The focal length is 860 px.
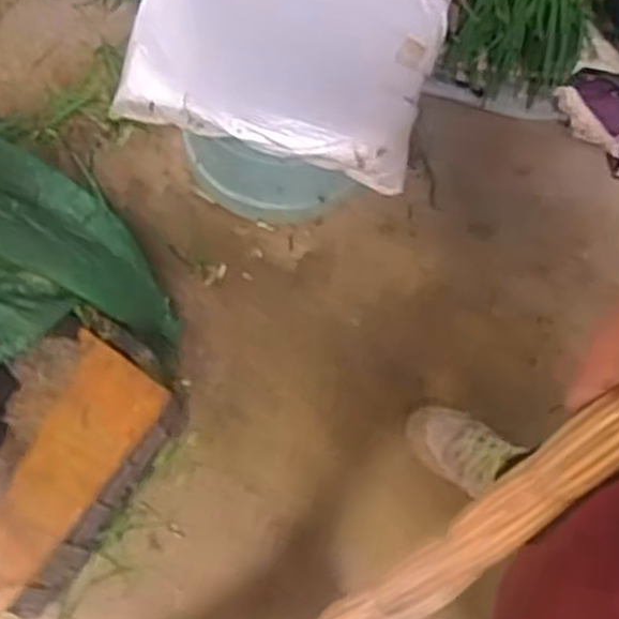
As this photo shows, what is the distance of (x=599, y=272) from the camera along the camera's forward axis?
1235mm

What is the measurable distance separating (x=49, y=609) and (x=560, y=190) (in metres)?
0.921

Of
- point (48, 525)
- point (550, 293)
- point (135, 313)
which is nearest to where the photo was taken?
point (48, 525)

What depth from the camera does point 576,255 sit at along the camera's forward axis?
4.098 feet

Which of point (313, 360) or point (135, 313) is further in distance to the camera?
point (313, 360)

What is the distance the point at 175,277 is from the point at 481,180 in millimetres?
480

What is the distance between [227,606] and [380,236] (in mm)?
560

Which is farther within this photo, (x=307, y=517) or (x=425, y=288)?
(x=425, y=288)

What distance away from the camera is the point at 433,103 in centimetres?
131.2

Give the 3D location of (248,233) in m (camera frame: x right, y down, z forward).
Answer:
(-0.089, -0.111, 1.259)

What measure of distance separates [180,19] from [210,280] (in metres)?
0.364

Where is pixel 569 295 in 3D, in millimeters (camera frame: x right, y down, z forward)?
(372, -21, 1232)

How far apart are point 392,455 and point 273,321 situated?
9.90 inches

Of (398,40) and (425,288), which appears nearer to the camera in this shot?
(398,40)

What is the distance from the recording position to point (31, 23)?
1.352 metres

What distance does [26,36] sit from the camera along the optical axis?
4.409 ft

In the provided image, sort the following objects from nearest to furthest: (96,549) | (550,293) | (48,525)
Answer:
(48,525) < (96,549) < (550,293)

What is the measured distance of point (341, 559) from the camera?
3.630ft

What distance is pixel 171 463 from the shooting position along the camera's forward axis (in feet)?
3.737

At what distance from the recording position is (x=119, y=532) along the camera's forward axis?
1.101 meters

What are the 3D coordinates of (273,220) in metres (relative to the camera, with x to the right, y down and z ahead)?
(-0.053, -0.131, 1.253)

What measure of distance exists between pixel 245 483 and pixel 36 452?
34.0cm

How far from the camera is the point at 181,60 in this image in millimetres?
1049
